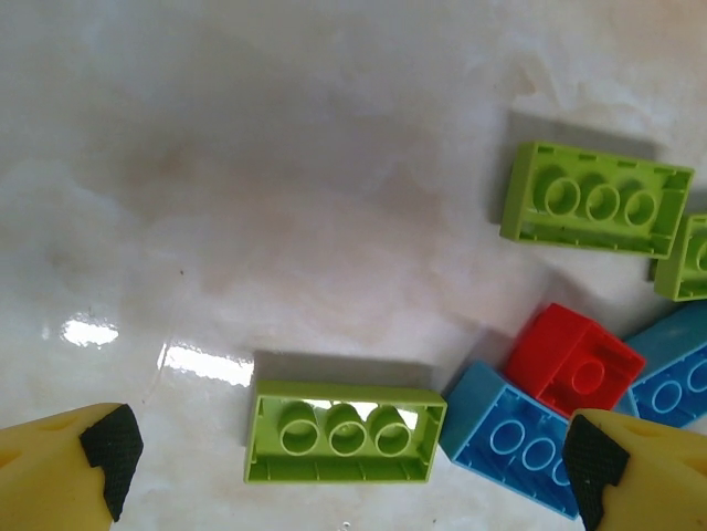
Operator: Depth reading at the point at column 22, row 54? Roughly is fine. Tell me briefly.
Robot: The camera is 11 centimeters from the point at column 22, row 54.
Operator: Let me check the distance from the point at column 695, row 200 to the lime green rectangular plastic brick near column 345, row 431. Roughly is fine. Tell me briefly.
Robot: My estimate is 16 centimeters.
Operator: Would the lime green rectangular plastic brick near column 345, row 431 be more than 30 centimeters from the camera in this shot? Yes or no?
Robot: No.
